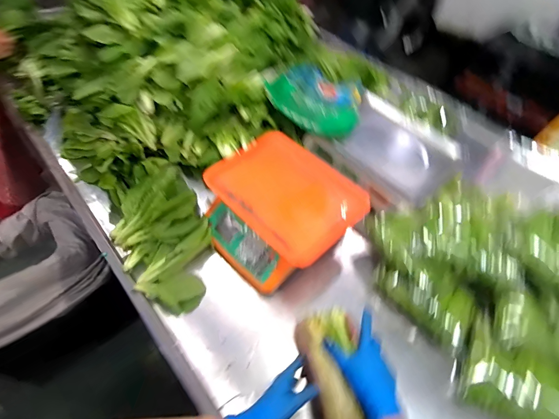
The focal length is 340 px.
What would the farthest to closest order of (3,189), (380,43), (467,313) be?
(380,43) > (3,189) > (467,313)

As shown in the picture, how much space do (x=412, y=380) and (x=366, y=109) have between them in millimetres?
715

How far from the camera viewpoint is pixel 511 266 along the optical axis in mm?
618

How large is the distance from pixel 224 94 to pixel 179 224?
33.7 cm

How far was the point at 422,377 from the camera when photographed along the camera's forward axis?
0.64 m

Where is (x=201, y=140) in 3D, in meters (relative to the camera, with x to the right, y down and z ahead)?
(-0.202, -0.181, 0.882)

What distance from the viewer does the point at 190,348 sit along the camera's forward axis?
2.075 feet

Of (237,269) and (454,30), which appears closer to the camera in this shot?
(237,269)

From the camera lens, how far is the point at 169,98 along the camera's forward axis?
2.734ft

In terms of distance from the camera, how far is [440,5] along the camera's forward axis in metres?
2.08

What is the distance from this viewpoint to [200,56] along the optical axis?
0.80 metres

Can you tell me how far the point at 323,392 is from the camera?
54.2cm

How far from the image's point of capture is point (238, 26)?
2.867ft

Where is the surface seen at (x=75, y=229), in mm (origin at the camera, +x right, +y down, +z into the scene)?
(-648, 62, 1073)

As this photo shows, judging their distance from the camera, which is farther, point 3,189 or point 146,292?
point 3,189

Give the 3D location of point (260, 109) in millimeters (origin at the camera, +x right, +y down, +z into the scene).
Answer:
(-49, -249, 846)

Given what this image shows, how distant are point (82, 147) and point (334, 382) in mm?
856

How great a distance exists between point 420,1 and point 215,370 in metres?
2.44

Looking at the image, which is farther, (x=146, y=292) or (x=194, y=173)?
(x=194, y=173)

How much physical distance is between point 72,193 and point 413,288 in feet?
2.61

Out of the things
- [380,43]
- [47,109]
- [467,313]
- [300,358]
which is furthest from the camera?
[380,43]

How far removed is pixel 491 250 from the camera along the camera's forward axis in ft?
2.06

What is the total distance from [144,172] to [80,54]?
0.47m
